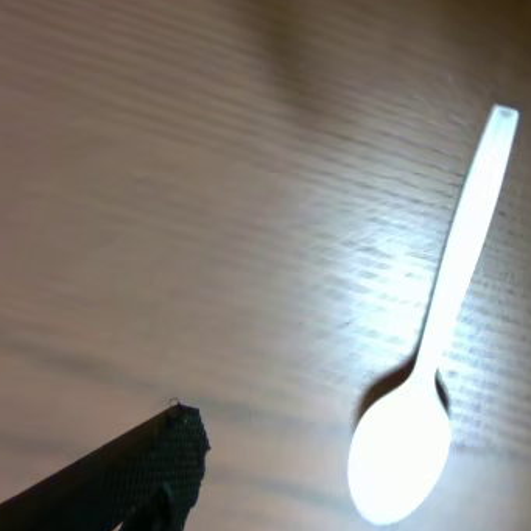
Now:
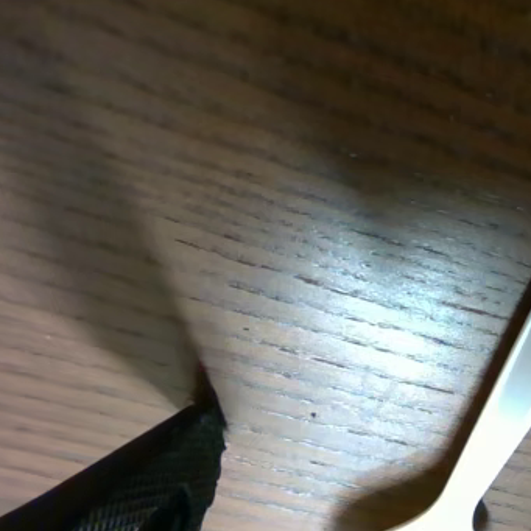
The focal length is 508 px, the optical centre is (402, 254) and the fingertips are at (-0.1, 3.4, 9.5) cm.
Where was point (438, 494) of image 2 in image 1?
[412, 369]
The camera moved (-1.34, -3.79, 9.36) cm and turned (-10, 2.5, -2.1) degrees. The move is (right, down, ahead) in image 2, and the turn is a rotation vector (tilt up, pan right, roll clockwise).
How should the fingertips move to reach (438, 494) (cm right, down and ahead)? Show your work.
Match in image 1: (412, 369)
Lens distortion: small
Without the rotation = (412, 369) rotated by (10, -2.5, 2.1) degrees = (387, 278)
Parallax in y = 278 − 494 = -216 px
Pixels from centre = 278 − 254 = 24 px
Depth = (focal length × move down − pixels from centre × move ahead) ÷ parallax = (508 × (-3.79) − 24 × 9.36) ÷ (-216) = (-1925.32 − 224.64) ÷ (-216) = -2149.96 ÷ (-216) = 10.0 cm
Right of the camera = (x − centre x) × depth ÷ focal length = (438 − 402) × 10.0 ÷ 508 = 0.7 cm
Down from the camera = (y − centre y) × depth ÷ focal length = (494 − 254) × 10.0 ÷ 508 = 4.7 cm
From the fingertips = (right, down, depth) − fingertips = (0.7, 4.7, 10.0) − (-0.1, 3.4, 9.5) = (0.8, 1.3, 0.5) cm
Would the fingertips close on that exact spot? maybe
